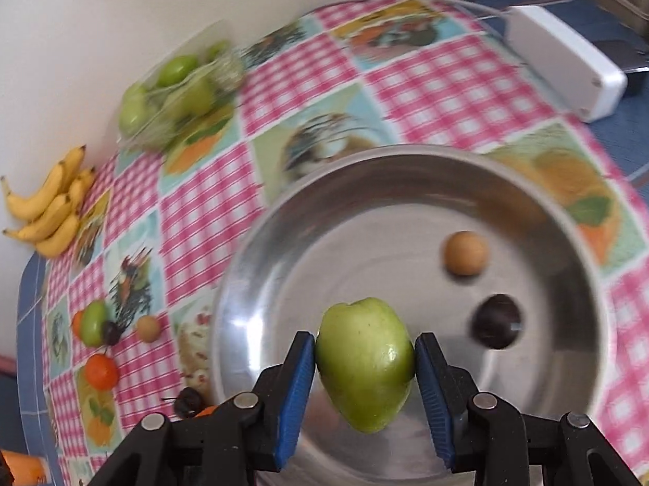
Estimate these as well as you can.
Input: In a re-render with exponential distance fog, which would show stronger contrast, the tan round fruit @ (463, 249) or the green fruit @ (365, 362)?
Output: the green fruit
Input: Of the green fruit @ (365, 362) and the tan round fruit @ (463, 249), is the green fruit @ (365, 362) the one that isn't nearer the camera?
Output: no
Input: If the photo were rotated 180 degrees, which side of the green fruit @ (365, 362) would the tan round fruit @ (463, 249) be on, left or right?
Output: left
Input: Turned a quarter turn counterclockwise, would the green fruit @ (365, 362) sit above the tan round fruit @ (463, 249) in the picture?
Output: no
